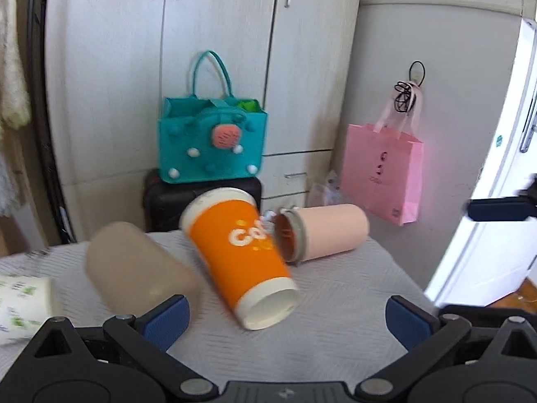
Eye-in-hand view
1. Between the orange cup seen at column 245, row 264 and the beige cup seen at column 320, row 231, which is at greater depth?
beige cup
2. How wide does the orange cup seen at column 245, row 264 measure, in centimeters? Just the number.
6.7
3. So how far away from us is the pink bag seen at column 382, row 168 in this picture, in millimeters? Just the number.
925
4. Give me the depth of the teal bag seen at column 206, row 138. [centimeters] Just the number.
74.6
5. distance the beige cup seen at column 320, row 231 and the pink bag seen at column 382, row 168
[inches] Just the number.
26.2
